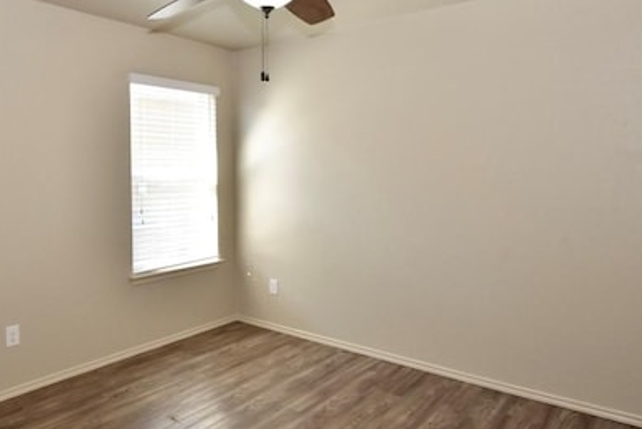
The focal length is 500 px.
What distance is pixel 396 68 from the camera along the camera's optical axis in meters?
3.48

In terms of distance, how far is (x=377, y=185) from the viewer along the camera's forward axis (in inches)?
144

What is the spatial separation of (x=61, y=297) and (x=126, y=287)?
0.49 meters

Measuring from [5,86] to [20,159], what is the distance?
44 centimetres

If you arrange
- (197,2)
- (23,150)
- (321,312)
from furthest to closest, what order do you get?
1. (321,312)
2. (23,150)
3. (197,2)

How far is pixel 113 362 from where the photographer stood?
3384 millimetres

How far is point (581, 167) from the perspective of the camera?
9.85ft

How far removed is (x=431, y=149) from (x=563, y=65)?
0.87 m

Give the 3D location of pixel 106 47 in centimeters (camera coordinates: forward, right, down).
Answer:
(316, -148, -116)

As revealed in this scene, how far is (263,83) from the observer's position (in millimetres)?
4088

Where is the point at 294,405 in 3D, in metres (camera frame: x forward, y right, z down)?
(2.97, -0.17, 1.08)

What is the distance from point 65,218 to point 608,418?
10.9 ft

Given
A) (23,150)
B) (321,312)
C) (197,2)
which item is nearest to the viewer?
(197,2)

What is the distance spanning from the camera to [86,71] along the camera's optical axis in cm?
306

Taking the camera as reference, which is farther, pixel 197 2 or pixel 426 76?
pixel 426 76

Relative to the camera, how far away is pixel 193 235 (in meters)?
3.99

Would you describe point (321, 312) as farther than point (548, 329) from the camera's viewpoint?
Yes

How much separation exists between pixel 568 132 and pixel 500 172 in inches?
16.4

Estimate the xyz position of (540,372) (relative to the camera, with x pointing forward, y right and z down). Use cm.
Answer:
(323, 124, 90)

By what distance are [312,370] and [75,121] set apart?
2295 mm

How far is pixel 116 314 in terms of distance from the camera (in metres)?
3.40

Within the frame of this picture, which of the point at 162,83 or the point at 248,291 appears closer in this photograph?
the point at 162,83

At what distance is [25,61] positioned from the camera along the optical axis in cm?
272
